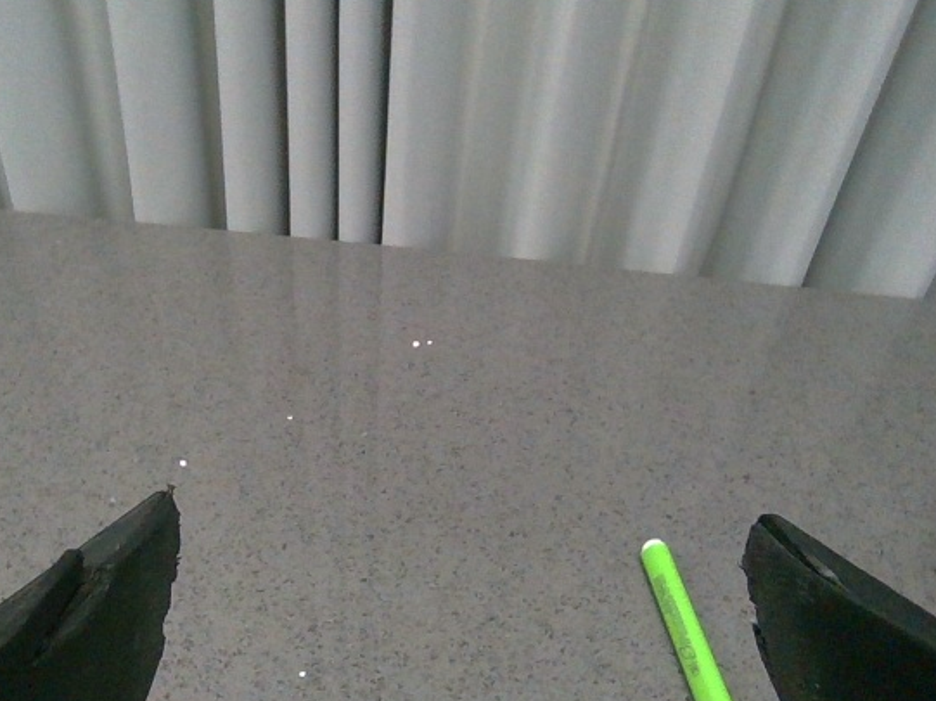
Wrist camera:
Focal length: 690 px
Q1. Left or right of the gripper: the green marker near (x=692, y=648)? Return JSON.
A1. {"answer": "right"}

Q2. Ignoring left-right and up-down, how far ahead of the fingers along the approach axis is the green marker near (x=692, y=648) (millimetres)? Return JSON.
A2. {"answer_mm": 134}

